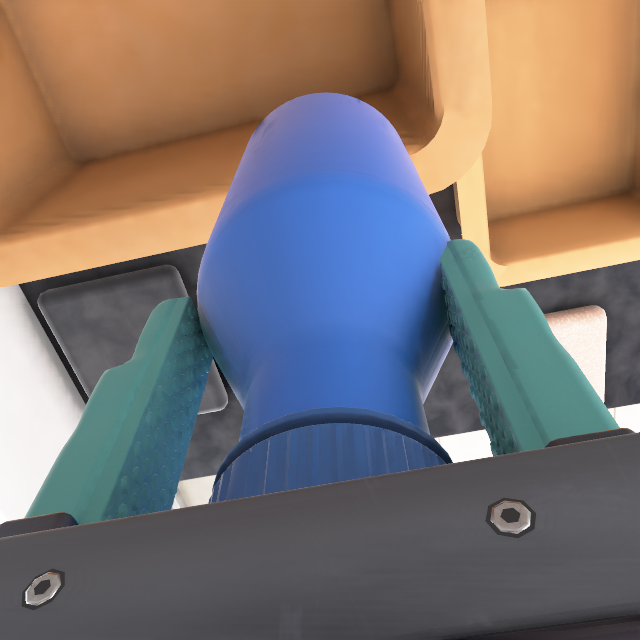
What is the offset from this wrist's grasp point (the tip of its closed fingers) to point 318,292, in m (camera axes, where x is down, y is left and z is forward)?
(-0.001, 0.000, -0.037)

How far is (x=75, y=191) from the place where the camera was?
1.654ft

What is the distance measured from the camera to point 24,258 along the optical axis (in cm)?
42.4

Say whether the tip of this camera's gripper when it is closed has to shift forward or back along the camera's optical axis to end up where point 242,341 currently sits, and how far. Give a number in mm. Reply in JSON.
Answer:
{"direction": "back", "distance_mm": 31}

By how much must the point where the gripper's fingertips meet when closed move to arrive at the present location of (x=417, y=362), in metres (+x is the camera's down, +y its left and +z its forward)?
(0.013, -0.021, -0.035)

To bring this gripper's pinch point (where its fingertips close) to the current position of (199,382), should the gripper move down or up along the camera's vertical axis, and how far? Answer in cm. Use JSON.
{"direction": "down", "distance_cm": 2.0}

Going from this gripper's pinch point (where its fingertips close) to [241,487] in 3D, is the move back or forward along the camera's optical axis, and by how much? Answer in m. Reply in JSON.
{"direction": "back", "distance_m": 0.072}

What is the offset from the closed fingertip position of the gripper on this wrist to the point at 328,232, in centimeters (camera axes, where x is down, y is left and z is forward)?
(-1.4, -0.3, -2.8)

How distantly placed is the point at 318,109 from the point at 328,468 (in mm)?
156

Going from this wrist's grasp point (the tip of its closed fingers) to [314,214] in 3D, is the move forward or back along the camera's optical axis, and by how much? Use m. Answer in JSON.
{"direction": "back", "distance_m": 0.024}

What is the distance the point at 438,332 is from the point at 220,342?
50 mm

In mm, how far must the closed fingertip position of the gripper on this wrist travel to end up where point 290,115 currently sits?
85

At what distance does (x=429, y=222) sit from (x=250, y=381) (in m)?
0.06

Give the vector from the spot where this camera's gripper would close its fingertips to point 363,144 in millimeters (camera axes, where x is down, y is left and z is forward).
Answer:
(-46, -13, 13)

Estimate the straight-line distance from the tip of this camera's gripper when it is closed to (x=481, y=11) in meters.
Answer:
0.28

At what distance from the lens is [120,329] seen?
0.70 meters

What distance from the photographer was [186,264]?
0.69 meters

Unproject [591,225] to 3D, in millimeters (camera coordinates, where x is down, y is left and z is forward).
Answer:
(-96, -277, 585)

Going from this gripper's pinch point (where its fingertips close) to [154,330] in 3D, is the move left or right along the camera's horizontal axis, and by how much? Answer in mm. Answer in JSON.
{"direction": "left", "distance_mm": 39}

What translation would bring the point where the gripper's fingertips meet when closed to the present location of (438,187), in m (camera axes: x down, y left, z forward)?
(-0.087, -0.083, 0.244)
